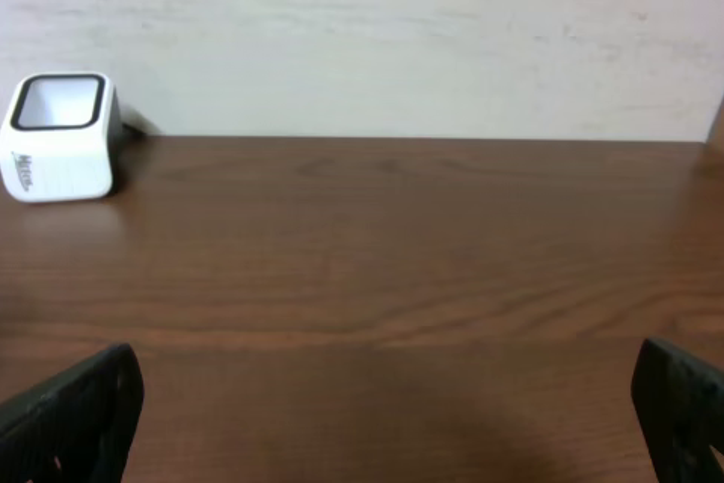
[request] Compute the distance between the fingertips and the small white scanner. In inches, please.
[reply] About 17.5 inches
